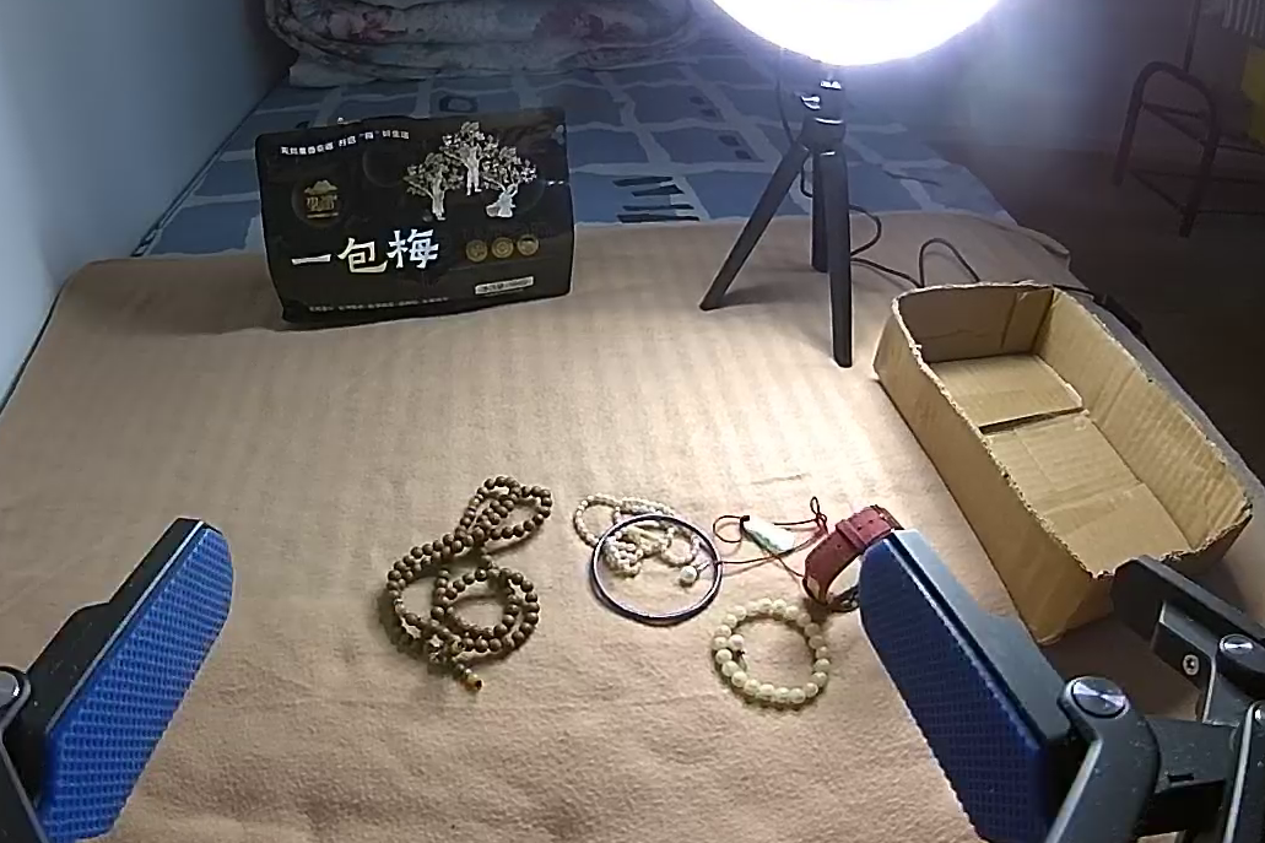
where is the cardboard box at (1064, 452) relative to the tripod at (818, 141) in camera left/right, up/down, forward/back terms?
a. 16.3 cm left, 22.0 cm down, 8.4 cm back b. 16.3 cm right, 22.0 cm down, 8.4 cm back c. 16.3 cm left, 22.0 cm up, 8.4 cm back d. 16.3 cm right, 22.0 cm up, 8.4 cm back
b
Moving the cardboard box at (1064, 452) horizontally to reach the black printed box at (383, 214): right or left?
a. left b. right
a
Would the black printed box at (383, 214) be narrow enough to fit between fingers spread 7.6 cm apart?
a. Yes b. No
b
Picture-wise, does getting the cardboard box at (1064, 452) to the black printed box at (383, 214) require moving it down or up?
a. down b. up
b
